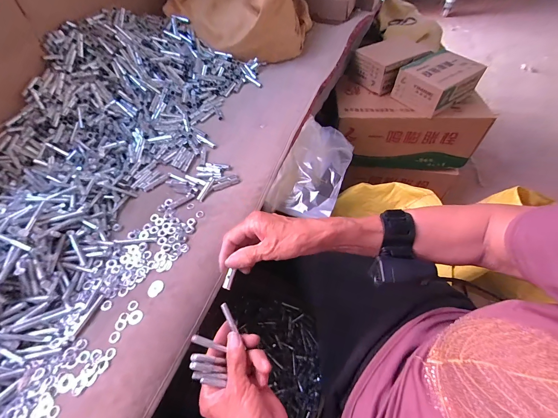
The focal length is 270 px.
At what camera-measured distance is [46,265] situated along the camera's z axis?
0.349 meters

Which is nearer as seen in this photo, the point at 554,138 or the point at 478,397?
the point at 478,397

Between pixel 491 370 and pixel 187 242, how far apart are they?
36.7cm

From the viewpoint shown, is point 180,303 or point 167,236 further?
point 167,236

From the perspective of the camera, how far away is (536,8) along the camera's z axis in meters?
1.590

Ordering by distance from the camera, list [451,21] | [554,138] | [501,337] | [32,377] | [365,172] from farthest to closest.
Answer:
[451,21] > [554,138] > [365,172] > [32,377] > [501,337]

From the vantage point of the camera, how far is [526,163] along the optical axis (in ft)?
3.247

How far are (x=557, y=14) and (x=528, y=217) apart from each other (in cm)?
219.5

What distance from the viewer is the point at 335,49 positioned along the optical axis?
2.322 ft

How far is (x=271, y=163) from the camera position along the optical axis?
488 millimetres

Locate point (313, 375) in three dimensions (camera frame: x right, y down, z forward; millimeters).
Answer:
(77, 374, 601)

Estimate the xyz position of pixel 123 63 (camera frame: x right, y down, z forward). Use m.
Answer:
(-0.317, -0.297, 0.547)

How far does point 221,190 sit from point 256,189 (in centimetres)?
5.9

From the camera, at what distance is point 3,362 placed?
0.301 m

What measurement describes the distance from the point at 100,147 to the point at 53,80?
17.1cm

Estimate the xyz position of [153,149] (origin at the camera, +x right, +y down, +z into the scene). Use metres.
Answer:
(-0.232, -0.110, 0.497)

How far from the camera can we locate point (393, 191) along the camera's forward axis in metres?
0.584

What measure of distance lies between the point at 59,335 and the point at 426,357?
416mm

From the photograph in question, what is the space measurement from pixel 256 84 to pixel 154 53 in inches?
8.80

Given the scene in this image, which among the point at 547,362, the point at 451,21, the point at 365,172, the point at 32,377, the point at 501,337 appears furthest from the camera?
the point at 451,21

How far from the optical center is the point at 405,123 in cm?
67.8

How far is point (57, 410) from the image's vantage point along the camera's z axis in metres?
0.283

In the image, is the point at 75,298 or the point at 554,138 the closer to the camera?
the point at 75,298
